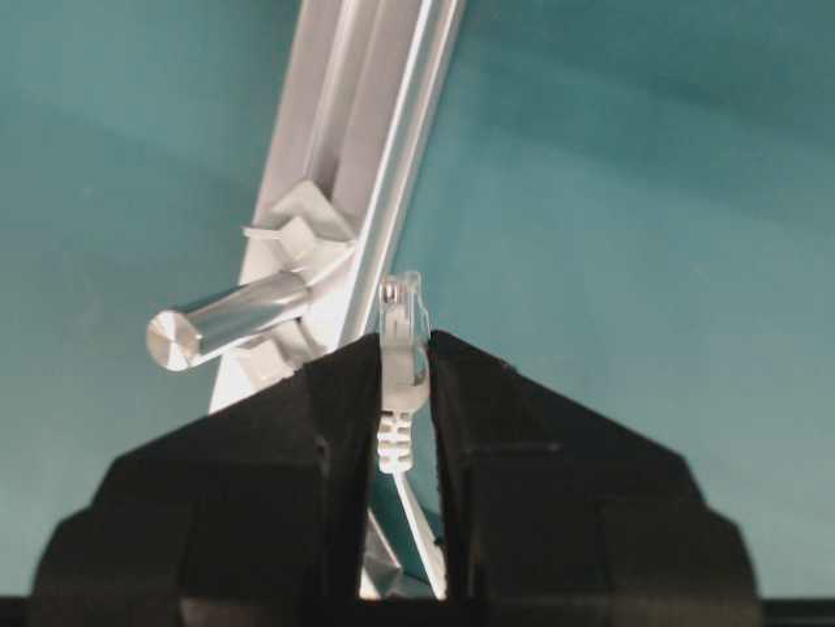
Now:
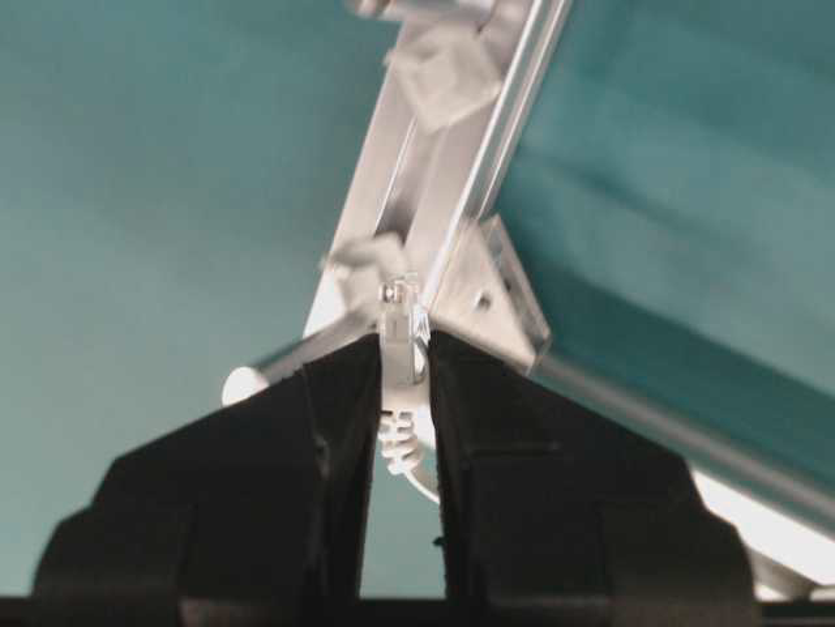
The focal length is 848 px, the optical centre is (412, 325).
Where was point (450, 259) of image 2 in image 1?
hidden
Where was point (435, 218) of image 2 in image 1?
hidden
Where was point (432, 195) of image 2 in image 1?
hidden
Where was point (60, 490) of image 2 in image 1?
out of view
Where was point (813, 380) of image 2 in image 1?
hidden
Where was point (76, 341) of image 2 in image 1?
out of view
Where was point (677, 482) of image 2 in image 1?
on the gripper
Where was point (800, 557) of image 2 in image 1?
out of view
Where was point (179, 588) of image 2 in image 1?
on the gripper
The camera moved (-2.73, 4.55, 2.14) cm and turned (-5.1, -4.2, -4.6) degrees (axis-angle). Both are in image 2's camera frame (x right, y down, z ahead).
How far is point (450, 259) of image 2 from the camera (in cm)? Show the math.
In image 1: hidden, so can't triangulate
Depth ≈ 21.0 cm
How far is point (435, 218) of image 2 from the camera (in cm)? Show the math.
In image 1: hidden, so can't triangulate
Depth ≈ 20.4 cm
